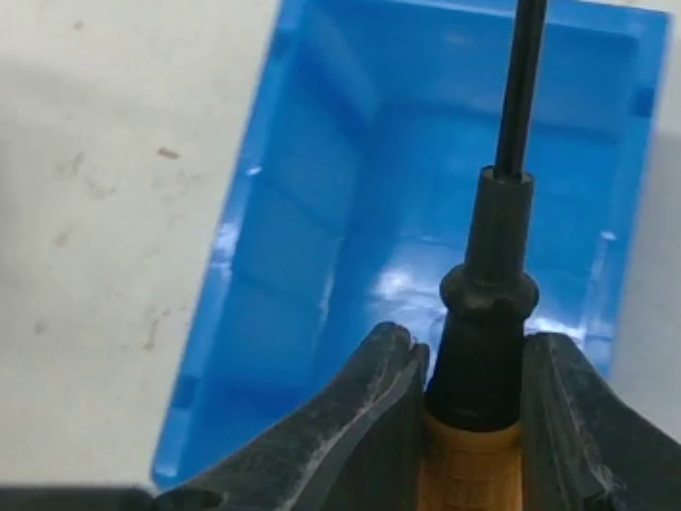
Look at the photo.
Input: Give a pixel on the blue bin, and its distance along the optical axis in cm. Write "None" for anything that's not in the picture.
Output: (250, 281), 33.8 cm
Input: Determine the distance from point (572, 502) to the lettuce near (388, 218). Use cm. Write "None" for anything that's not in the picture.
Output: None
